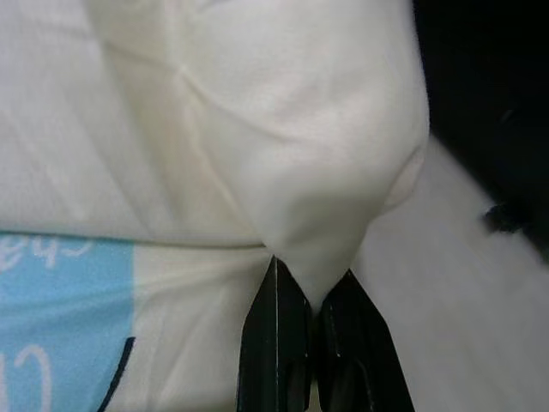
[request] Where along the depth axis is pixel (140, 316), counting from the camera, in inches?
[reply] approximately 4 in
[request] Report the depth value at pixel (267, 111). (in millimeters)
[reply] approximately 73 mm
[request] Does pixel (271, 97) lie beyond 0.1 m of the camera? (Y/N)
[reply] N
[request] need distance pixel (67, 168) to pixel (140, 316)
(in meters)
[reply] approximately 0.04 m
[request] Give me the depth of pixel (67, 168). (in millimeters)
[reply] approximately 90 mm
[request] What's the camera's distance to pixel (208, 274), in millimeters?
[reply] approximately 102 mm
